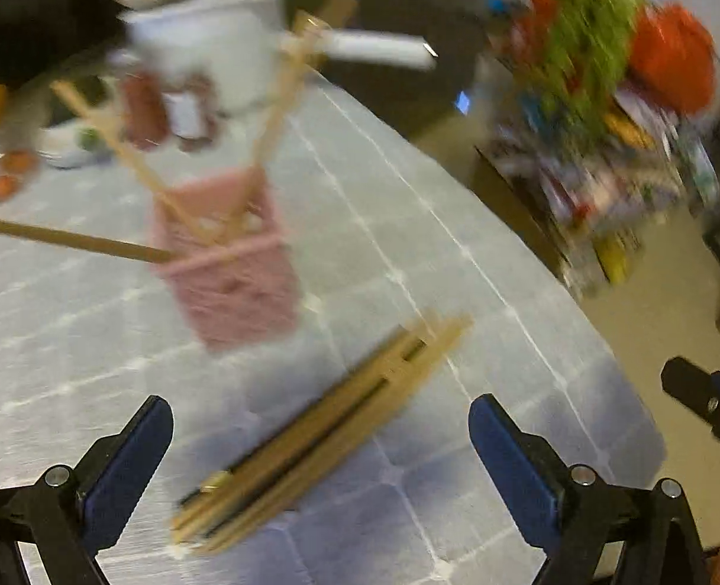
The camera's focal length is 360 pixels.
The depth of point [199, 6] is 288 millimetres.
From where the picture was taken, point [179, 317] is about 258 millimetres away.
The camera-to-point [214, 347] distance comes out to 235 millimetres.
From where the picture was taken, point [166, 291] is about 272 millimetres away.
